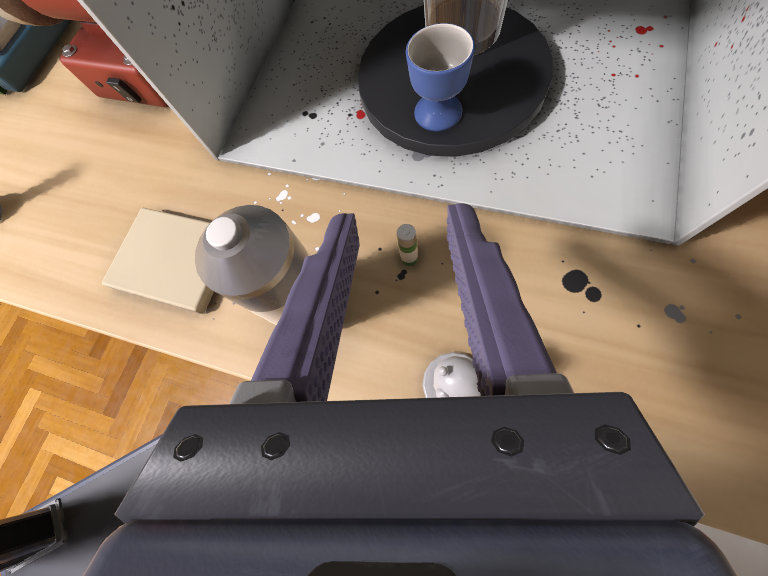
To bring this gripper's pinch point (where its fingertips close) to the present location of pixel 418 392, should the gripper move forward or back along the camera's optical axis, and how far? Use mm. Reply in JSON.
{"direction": "forward", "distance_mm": 105}

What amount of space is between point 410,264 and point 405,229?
48mm

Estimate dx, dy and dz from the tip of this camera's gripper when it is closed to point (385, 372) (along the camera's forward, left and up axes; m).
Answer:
(0.113, 0.007, -0.094)

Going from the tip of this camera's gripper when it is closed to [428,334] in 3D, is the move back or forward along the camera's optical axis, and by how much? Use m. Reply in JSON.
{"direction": "forward", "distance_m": 0.118}

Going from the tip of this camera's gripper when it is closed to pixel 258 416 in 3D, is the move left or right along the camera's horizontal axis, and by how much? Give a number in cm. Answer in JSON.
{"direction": "left", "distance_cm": 3.1}

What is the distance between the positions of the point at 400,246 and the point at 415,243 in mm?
11

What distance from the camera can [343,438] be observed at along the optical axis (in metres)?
0.059

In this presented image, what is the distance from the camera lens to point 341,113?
356 millimetres

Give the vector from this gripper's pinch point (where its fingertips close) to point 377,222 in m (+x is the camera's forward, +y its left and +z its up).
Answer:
(0.154, 0.014, 0.030)

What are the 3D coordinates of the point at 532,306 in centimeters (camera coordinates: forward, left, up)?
(28.1, -11.6, -1.4)

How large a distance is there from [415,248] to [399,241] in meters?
0.019

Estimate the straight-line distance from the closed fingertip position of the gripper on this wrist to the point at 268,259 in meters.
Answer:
0.068

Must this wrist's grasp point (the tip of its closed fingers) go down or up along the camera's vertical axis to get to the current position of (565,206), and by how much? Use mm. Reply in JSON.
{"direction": "up", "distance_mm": 38}

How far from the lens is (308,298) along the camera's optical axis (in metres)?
0.110

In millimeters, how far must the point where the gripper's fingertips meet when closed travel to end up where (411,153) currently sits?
192

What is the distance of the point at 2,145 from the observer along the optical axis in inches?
16.05

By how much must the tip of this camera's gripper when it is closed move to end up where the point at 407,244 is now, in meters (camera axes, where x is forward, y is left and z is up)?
(0.098, -0.009, 0.003)

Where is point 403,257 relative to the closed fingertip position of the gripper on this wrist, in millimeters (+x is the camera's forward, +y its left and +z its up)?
(123, -7, -4)

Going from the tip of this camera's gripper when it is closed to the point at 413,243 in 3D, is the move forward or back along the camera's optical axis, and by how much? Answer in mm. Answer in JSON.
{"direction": "forward", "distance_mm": 100}

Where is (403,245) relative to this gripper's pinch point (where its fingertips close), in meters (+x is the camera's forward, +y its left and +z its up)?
(0.100, -0.006, 0.003)
